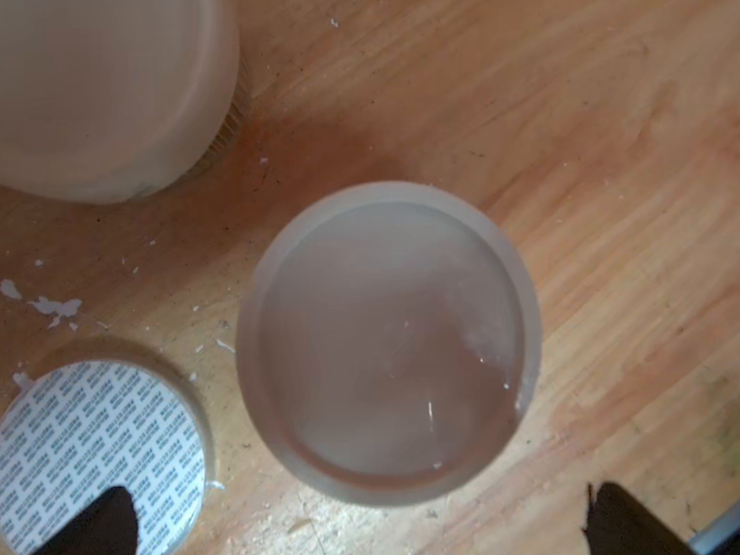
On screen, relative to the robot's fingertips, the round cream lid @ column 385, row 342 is higher.
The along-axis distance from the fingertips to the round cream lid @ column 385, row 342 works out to 4.1cm.
